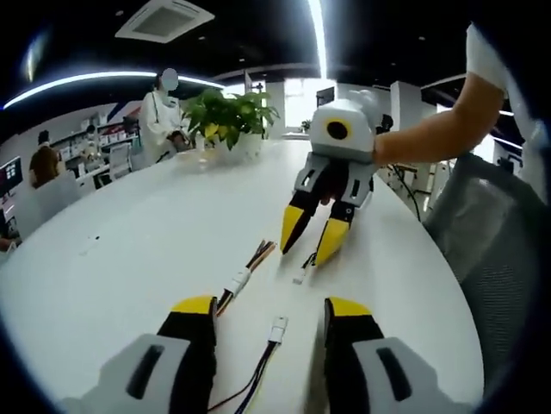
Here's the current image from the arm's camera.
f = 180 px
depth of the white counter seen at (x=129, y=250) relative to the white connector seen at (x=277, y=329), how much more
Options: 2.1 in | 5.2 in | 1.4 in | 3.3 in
3.3 in
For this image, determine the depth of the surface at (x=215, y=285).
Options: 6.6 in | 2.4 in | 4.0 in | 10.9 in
6.6 in
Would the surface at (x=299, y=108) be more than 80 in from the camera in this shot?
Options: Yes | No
Yes
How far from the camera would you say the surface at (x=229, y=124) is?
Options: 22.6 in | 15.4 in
22.6 in
